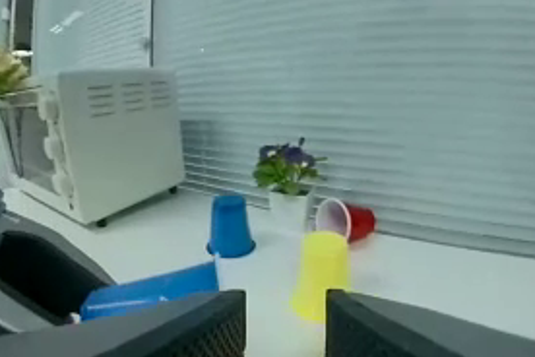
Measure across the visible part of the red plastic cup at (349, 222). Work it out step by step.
Real span ≈ 9.5 cm
Endpoints: (316, 212), (373, 229)
Span in the image = √((373 − 316)² + (229 − 212)²) = 59 px
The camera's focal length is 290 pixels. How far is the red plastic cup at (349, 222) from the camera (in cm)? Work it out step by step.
Distance from the camera = focal length × real span ÷ span in the image = 290 × 9.5 ÷ 59 = 46.7 cm
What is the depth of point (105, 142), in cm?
44.8
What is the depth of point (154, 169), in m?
0.55
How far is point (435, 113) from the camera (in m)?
0.43
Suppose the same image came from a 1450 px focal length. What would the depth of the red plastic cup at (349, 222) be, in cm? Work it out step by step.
Distance from the camera = focal length × real span ÷ span in the image = 1450 × 9.5 ÷ 59 = 233.5 cm
